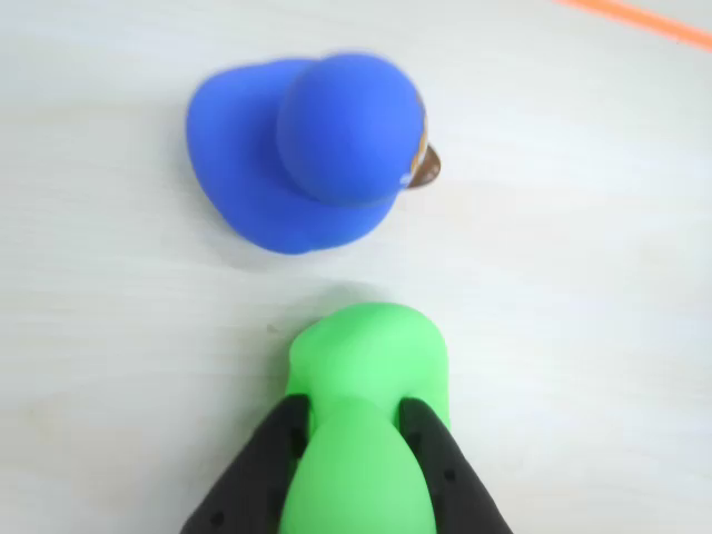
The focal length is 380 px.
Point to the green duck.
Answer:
(367, 355)

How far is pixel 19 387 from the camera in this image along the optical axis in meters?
0.112

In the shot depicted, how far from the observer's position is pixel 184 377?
0.393 feet

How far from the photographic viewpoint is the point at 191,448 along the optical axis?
11.7 cm

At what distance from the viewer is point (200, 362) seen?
12.1cm

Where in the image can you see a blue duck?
(322,151)

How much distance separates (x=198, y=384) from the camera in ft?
0.395

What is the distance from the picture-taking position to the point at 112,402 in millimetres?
115

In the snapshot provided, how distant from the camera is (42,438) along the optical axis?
0.110m
